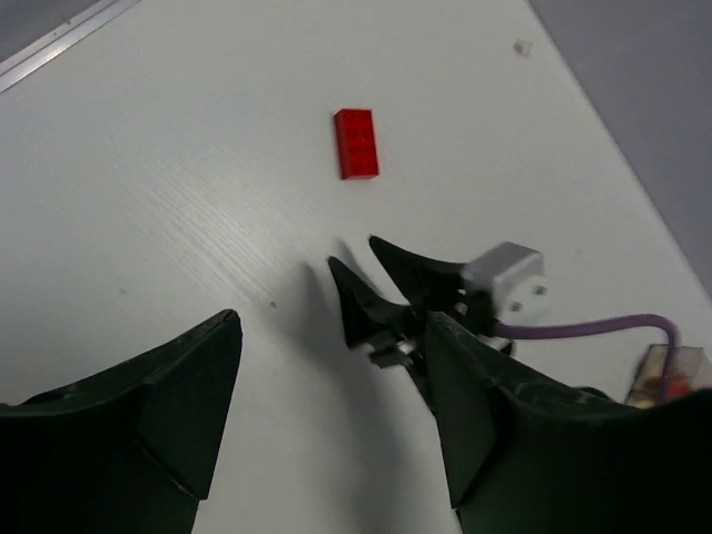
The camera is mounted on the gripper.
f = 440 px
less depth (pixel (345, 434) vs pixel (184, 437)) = Pixel (184, 437)
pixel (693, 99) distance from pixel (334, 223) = 45 cm
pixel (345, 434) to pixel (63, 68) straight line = 38 cm
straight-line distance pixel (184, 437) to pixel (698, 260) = 79 cm
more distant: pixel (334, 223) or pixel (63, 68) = Pixel (334, 223)
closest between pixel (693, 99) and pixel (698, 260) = Pixel (693, 99)
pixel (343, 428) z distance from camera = 41 cm
